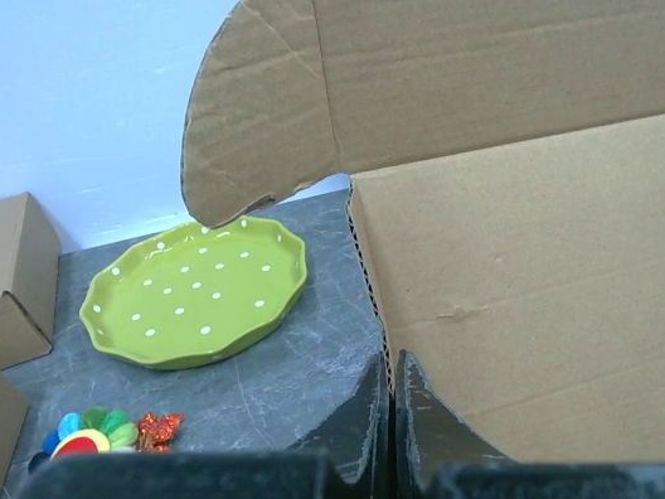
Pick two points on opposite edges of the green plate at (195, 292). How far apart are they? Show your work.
Real size ≈ 18.9 cm
Edge pixels: (91, 339), (304, 248)
Size in pixels = √((304 − 91)² + (339 − 248)²) = 232 px
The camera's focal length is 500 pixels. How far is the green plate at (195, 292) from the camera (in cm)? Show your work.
Depth = focal length × real size ÷ size in pixels = 500 × 18.9 ÷ 232 = 40.7 cm
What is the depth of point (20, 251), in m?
0.43
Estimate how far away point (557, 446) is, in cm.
19.9
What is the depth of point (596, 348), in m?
0.20
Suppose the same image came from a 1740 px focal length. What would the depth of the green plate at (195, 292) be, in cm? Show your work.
Depth = focal length × real size ÷ size in pixels = 1740 × 18.9 ÷ 232 = 141.8 cm
